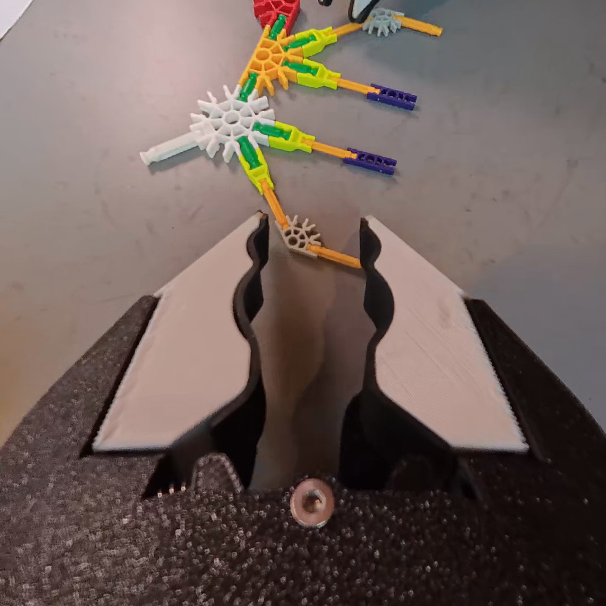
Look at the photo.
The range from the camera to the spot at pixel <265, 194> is 16 centimeters.
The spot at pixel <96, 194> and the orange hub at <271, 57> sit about 10 centimeters from each other.
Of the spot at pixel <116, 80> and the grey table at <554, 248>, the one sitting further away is the spot at pixel <116, 80>.
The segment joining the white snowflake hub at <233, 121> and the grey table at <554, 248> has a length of 15 centimeters.
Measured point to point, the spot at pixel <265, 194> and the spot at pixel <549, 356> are 13 centimeters apart.
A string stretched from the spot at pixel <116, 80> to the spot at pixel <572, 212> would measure 22 centimeters.
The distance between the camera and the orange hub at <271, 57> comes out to 17 centimeters.
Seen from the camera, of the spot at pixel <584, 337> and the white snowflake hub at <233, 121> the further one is the white snowflake hub at <233, 121>.
